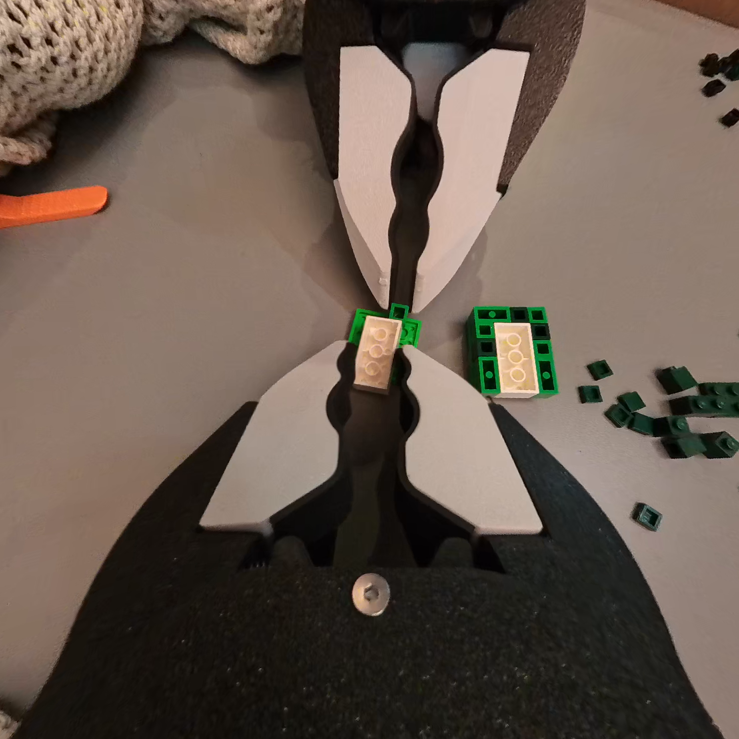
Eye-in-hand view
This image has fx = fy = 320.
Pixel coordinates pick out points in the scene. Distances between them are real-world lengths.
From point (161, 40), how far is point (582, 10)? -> Approximately 10.5 in.
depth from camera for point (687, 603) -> Approximately 4.8 in.
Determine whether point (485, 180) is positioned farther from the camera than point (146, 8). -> No.
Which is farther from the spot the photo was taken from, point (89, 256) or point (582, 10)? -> Point (89, 256).
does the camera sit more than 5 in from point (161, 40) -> Yes.
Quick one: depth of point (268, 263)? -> Approximately 6.9 in.
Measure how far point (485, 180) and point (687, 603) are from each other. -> Approximately 7.0 in.
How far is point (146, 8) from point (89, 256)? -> Approximately 6.5 in.
